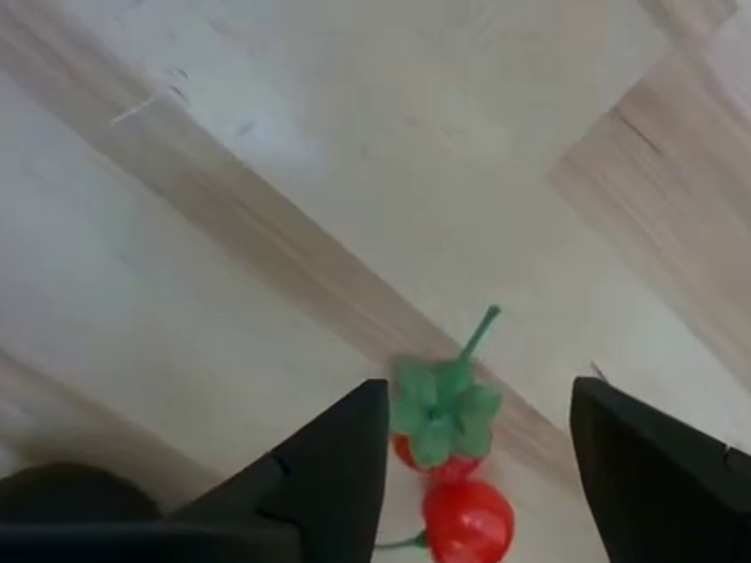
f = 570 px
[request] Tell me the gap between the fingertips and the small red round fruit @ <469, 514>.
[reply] 55 millimeters
